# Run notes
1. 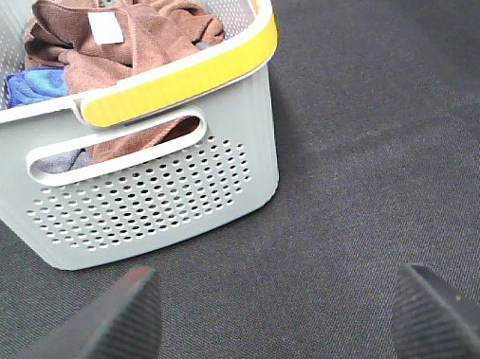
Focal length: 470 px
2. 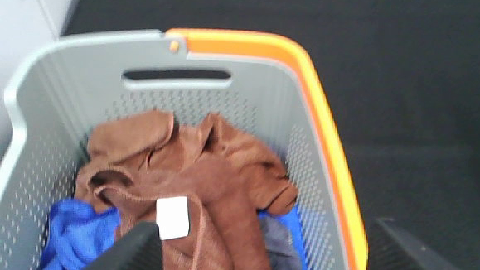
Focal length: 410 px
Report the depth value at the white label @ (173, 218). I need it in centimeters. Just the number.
35.0

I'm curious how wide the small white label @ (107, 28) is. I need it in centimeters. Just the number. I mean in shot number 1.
2.7

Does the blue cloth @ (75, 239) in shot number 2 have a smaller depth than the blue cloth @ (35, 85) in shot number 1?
yes

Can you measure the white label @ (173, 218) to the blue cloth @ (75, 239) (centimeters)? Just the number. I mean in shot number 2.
9.5

